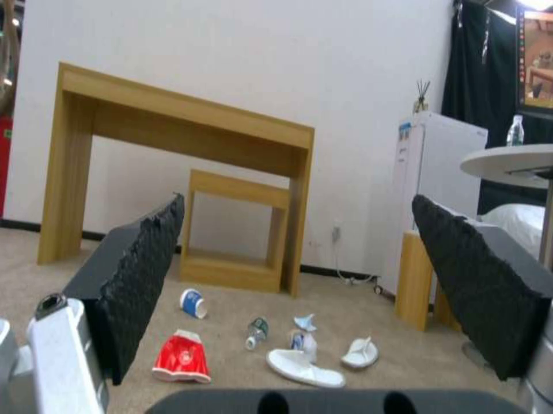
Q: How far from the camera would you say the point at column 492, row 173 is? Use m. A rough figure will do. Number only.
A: 1.5
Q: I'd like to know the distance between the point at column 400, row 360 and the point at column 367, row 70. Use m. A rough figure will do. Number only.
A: 2.0
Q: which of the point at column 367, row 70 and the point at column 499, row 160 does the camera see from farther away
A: point at column 367, row 70
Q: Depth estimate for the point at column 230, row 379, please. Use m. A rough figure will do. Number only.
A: 0.9
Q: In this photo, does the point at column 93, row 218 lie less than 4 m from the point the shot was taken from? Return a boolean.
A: True
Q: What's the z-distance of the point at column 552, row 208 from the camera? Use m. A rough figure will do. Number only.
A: 1.3
